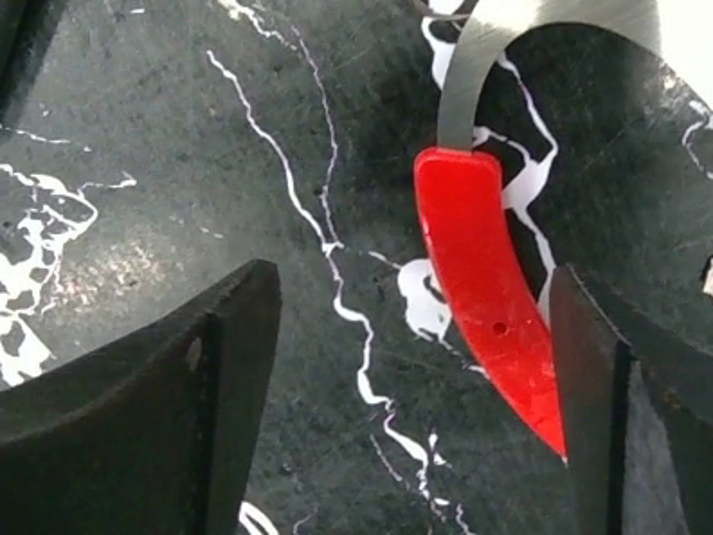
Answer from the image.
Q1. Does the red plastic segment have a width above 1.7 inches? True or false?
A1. false

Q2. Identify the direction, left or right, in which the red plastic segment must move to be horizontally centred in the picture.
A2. left

